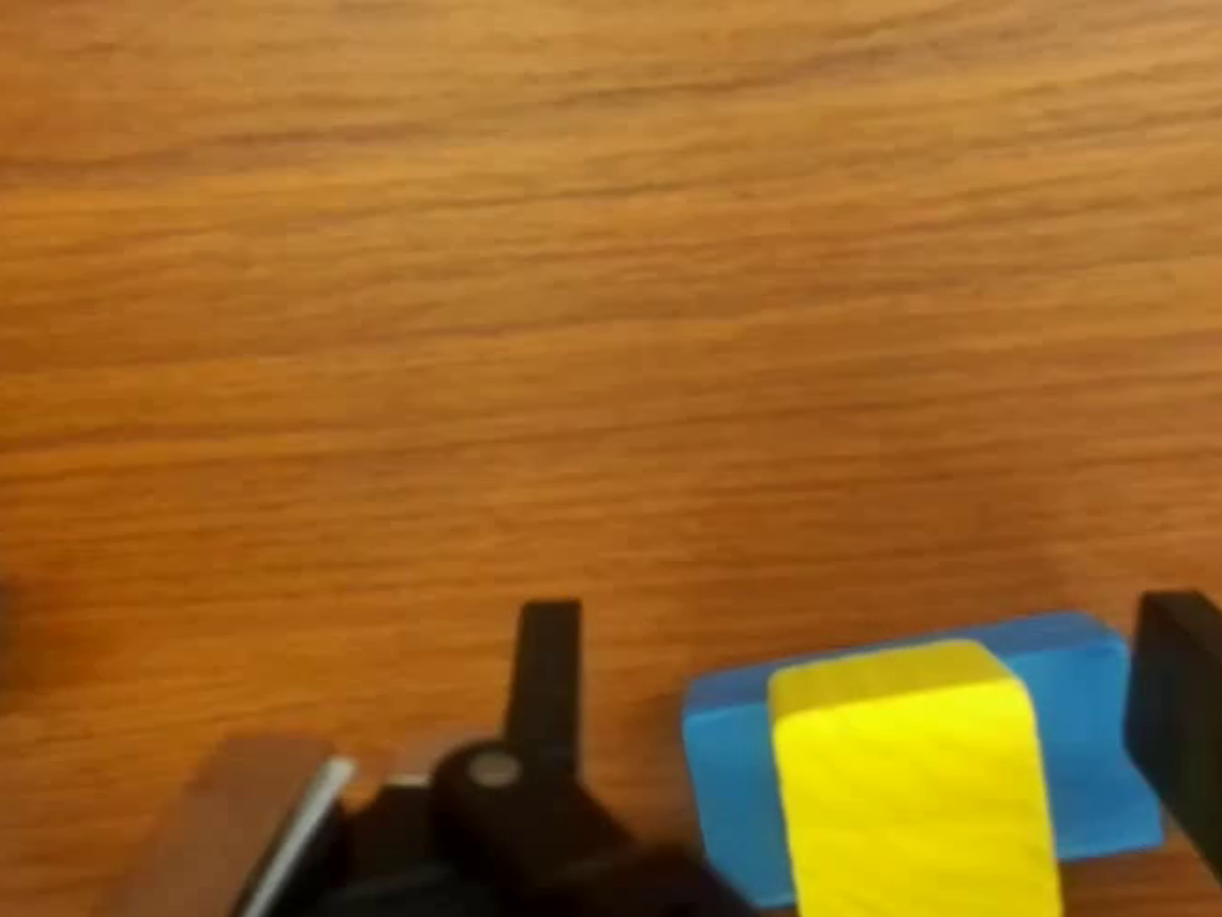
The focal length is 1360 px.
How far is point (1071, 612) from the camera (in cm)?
20.4
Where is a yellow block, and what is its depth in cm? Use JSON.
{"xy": [910, 773], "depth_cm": 15.4}
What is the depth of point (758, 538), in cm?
21.1
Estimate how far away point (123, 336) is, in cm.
21.6
